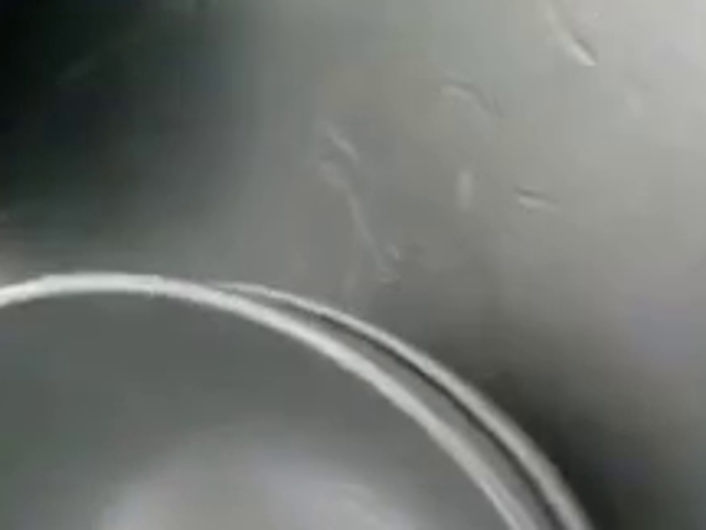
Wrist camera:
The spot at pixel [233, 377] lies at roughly 8 in from the camera.
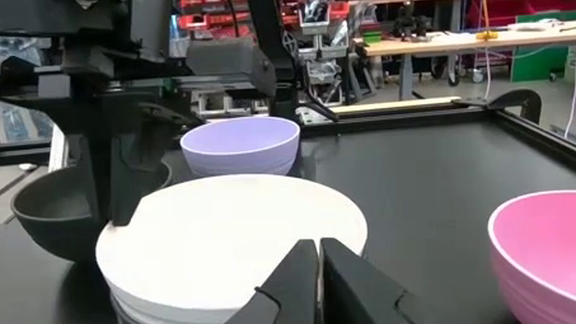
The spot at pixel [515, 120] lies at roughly 27 in from the camera.
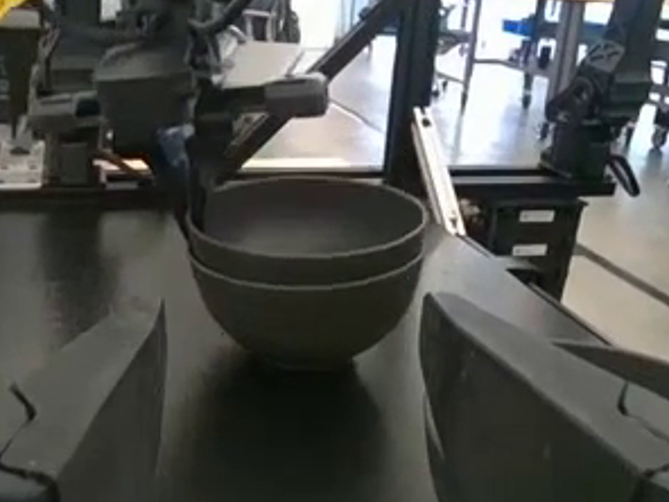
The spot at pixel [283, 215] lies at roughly 20 in from the camera.
